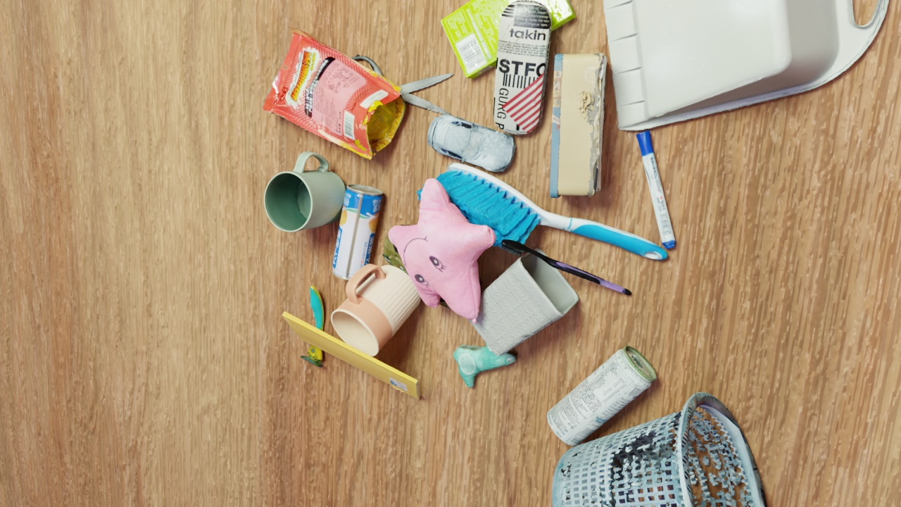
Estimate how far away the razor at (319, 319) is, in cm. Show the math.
Edge pixels: (319, 292), (311, 364)
Physical span across the view ≈ 11.4 cm
Span in the image = sqrt((319 - 311)^2 + (364 - 292)^2) = 72 px
Focal length ≈ 650 px
Depth = focal length * physical span / span in the image = 650 * 11.4 / 72 = 102.9 cm
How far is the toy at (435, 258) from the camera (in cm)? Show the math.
Edge pixels: (389, 229), (479, 311)
Physical span across the view ≈ 15.4 cm
Span in the image = sqrt((479 - 389)^2 + (311 - 229)^2) = 122 px
Depth = focal length * physical span / span in the image = 650 * 15.4 / 122 = 82.0 cm
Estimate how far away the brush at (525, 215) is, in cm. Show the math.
Edge pixels: (447, 168), (665, 259)
Physical span across the view ≈ 30.2 cm
Span in the image = sqrt((665 - 447)^2 + (259 - 168)^2) = 236 px
Depth = focal length * physical span / span in the image = 650 * 30.2 / 236 = 83.2 cm
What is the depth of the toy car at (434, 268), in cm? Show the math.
Edge pixels: (389, 240), (492, 240)
Physical span across the view ≈ 14.7 cm
Span in the image = 492 - 389 = 103 px
Depth = focal length * physical span / span in the image = 650 * 14.7 / 103 = 92.8 cm
